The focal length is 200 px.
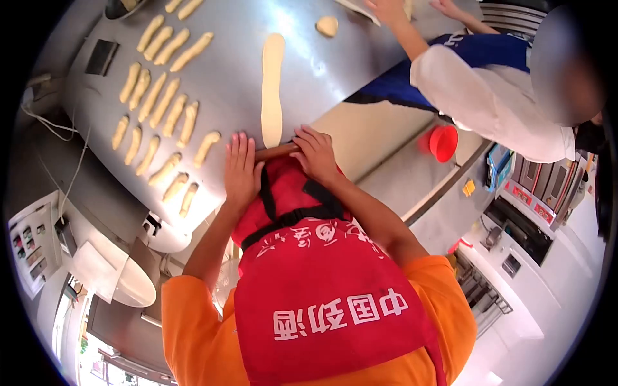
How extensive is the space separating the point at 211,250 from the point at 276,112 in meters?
0.374

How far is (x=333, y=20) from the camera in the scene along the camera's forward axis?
36.0cm

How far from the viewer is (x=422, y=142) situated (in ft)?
4.605

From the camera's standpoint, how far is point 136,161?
39.1 centimetres

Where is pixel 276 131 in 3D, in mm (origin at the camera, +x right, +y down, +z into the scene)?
(-84, -152, 487)

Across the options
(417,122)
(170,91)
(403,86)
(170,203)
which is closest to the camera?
(170,91)

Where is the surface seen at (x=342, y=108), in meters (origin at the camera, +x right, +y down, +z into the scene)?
(0.197, -0.482, 1.076)

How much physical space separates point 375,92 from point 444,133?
1.145 meters

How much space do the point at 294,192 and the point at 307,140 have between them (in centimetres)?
13.5

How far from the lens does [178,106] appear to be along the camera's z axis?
1.197ft

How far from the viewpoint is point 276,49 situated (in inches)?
15.22

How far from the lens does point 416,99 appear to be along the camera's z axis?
55.4 cm

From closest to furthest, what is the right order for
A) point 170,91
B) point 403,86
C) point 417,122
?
1. point 170,91
2. point 403,86
3. point 417,122

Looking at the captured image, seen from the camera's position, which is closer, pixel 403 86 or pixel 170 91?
pixel 170 91

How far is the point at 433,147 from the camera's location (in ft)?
4.450

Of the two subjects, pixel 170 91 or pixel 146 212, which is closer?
pixel 170 91

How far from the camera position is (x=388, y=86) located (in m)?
0.574

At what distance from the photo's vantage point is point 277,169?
59.0 centimetres

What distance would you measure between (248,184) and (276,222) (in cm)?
11.9

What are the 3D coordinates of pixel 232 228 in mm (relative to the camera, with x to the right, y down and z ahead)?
(-190, 94, 459)

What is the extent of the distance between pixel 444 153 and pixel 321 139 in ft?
4.544

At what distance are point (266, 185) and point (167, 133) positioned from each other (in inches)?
12.05
